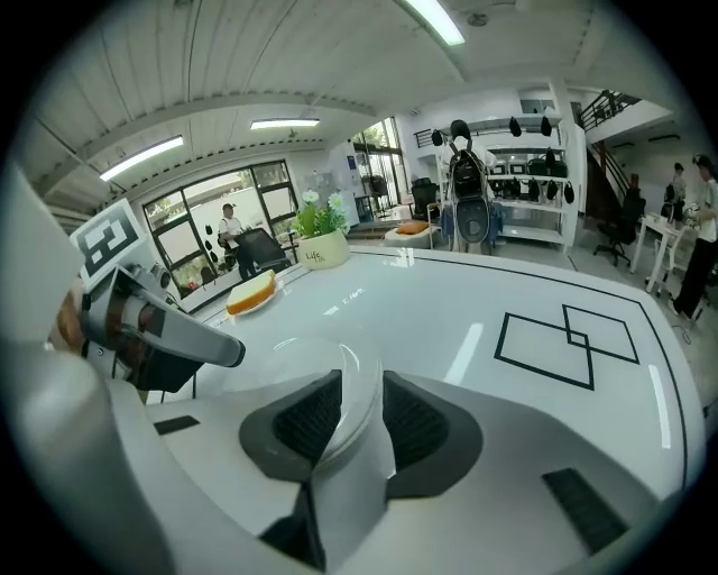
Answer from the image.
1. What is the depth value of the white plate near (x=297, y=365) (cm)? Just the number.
13.8
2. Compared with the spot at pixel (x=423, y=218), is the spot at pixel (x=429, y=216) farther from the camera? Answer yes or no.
No
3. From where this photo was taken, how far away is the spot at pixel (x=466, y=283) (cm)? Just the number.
21.8
